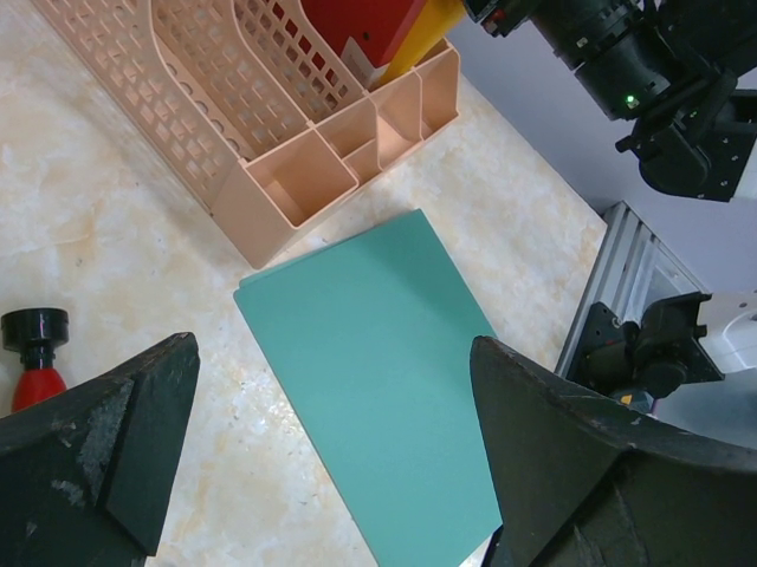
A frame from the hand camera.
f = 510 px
Looking at this shot, is the teal folder on the right side of the fingertips? True or false?
Answer:
true
On which side of the peach file rack seen at (x=243, y=46) does the gripper appear in the picture, right or left?
Answer:
right
If someone slid the teal folder over to the peach file rack seen at (x=243, y=46), would it travel up or down in the frame?
Answer:
up
